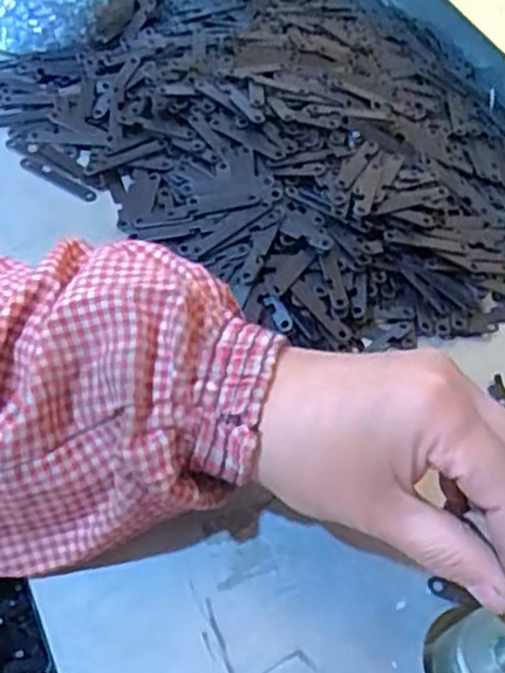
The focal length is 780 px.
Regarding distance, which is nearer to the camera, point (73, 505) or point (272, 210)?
point (73, 505)

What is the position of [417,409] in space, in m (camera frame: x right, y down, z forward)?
(0.055, 0.024, 0.263)

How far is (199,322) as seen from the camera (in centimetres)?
29.4

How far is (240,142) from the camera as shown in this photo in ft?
1.466

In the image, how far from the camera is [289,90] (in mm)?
471

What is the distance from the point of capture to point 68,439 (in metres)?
0.284

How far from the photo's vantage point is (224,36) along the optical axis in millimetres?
516

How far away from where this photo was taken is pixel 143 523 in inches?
12.17

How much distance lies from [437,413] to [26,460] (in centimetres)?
14.2

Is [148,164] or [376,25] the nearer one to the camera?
[148,164]

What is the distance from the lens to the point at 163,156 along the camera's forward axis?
1.469ft

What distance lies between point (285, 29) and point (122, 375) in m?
0.366

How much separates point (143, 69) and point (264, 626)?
1.110 ft

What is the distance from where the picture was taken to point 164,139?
1.489 feet

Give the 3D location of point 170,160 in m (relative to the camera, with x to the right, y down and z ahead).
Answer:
(-0.048, -0.102, 0.445)

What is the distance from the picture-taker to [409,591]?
0.332 meters

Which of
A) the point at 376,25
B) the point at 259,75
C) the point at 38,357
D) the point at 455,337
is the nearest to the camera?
the point at 38,357

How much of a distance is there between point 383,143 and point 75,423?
10.48 inches

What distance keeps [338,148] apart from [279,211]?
2.40 inches

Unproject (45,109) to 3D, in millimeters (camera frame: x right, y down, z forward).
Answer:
(-128, -141, 469)

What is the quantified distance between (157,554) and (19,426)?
0.289 ft

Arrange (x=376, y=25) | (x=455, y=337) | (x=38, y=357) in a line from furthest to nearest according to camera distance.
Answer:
(x=376, y=25) > (x=455, y=337) > (x=38, y=357)

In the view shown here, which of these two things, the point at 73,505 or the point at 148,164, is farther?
the point at 148,164
